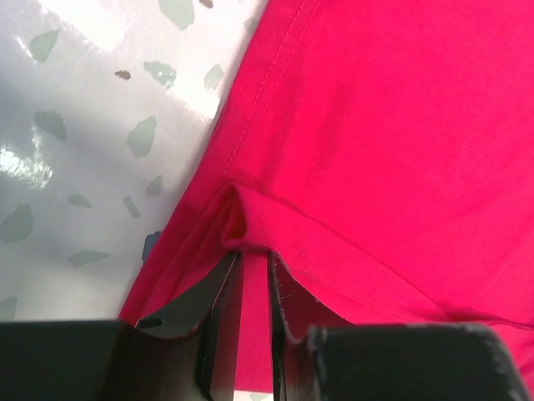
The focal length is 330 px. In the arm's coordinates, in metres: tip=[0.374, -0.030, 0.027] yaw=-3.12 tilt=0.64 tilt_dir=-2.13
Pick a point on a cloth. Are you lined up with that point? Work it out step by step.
Cloth: at (370, 154)
Going straight down, the gripper lands at: (246, 247)
Gap right in the picture: about 0.073 m
Gap up in the picture: about 0.039 m
Picture right, in the arm's axes = (cos(yaw), sin(yaw)) = (cos(-3.12), sin(-3.12)) = (-1.000, -0.022)
Picture up, in the arm's axes = (-sin(yaw), cos(yaw)) = (0.022, -1.000)
Move = gap right * picture right + gap up * picture up = 0.073 * (-1.000, -0.022) + 0.039 * (0.022, -1.000) = (-0.072, -0.041) m
Goal = tip + move = (0.374, -0.030) + (-0.072, -0.041) = (0.302, -0.071) m
Length of the move = sqrt((-0.072)^2 + (-0.041)^2) = 0.083 m
Lined up (within 0.02 m)? 0.083 >= 0.02, so no
